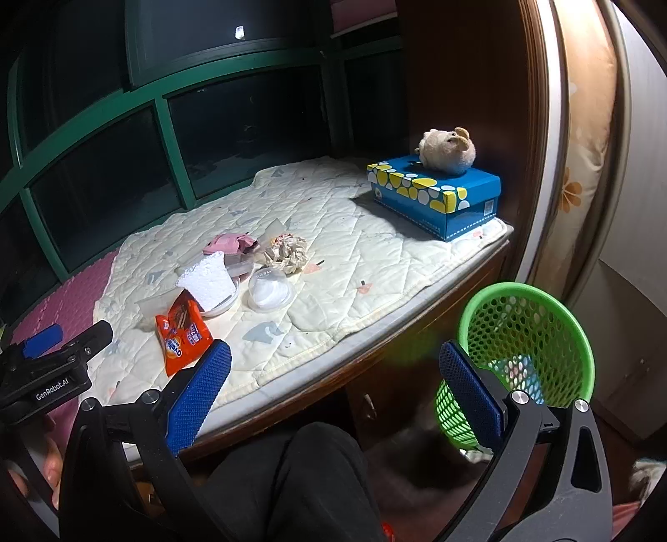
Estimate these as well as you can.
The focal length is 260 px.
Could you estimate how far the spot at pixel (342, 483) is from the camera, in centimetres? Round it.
Around 22 centimetres.

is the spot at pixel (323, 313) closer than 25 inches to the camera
Yes.

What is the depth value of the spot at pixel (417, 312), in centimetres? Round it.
Around 32 centimetres.

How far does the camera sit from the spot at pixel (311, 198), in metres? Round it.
Around 0.62 metres.

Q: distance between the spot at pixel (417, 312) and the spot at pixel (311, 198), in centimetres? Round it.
Around 42 centimetres.

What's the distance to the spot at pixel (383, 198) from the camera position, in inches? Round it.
Around 20 inches.

